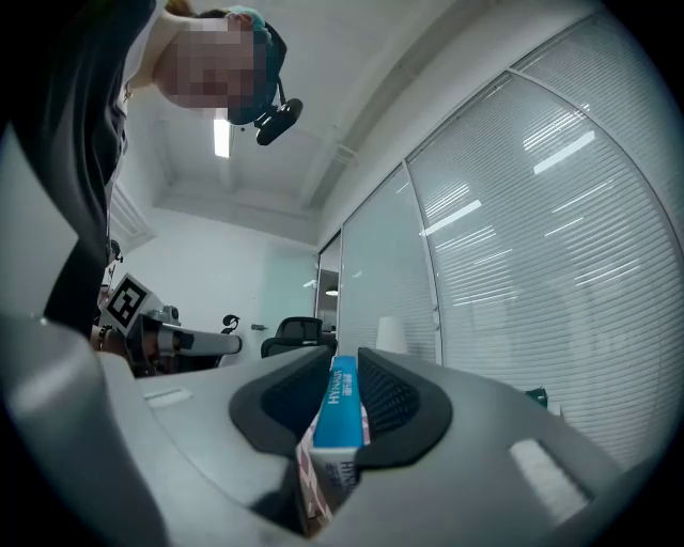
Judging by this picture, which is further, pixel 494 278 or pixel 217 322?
pixel 217 322

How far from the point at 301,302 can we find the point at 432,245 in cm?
207.1

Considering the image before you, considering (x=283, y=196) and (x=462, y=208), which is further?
(x=283, y=196)

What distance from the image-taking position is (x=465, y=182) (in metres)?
0.69

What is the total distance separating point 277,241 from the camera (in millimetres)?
2566

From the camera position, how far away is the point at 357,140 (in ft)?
6.48

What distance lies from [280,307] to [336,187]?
2172mm

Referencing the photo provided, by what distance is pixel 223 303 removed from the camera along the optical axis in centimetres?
192.8

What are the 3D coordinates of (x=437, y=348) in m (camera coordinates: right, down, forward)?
(0.452, 0.385, 0.670)

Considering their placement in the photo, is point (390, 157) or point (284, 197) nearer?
point (390, 157)

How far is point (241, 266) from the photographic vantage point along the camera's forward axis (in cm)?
218.6

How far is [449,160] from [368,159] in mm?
1232

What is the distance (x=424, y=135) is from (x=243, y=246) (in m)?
2.68

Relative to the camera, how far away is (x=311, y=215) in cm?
307.4

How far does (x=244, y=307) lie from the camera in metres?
2.04

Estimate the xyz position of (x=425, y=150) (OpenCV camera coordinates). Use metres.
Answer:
(0.622, -0.913, 0.982)

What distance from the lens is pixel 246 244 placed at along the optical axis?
2.33 meters

